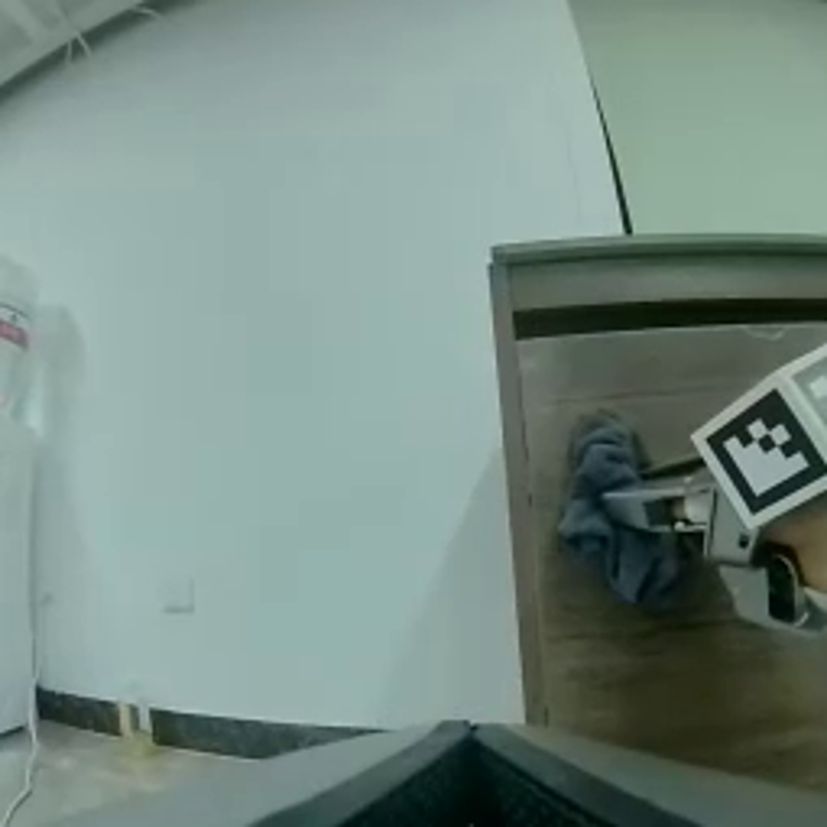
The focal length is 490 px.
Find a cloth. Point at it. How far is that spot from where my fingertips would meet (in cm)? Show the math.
Where the fingertips would meet: pixel (493, 714), depth ≈ 11.0 cm
Cloth: pixel (643, 565), depth ≈ 34.8 cm
Ahead = object depth - fingertip depth = 34.8 - 11.0 = 23.8 cm
Right of the fingertips ≈ 12.8 cm
Down from the fingertips ≈ 0.3 cm
Total distance = √(ahead² + right² + down²) = √(23.8² + 12.8² + 0.3²) = 27.0 cm
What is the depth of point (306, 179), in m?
1.070
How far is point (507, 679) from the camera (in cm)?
89.7
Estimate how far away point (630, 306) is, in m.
0.410
